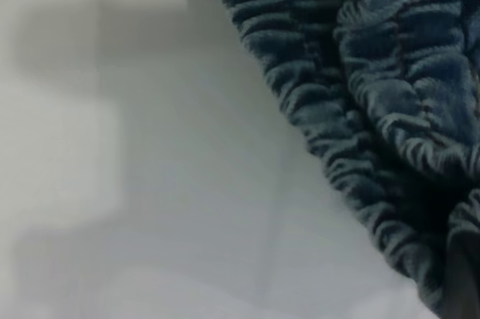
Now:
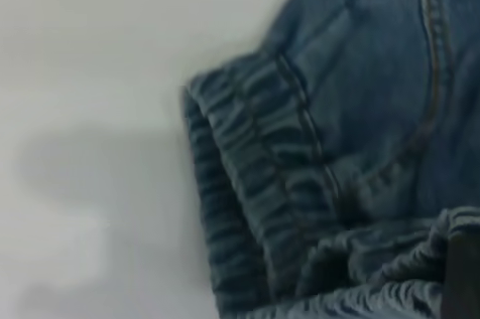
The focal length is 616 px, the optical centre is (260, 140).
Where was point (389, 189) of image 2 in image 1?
out of view
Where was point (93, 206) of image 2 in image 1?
out of view
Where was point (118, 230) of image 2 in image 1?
out of view
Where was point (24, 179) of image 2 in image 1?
out of view
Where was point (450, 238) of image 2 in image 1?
on the gripper
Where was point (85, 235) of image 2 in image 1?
out of view
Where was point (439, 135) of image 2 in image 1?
out of view
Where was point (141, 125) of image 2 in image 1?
out of view
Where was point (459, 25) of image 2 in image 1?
out of view
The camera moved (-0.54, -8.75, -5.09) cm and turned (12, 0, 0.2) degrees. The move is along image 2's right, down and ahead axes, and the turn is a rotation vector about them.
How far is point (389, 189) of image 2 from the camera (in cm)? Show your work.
In image 1: out of view, so can't triangulate
Depth ≈ 26.5 cm
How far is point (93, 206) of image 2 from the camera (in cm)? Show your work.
In image 1: out of view, so can't triangulate
Depth ≈ 26.1 cm
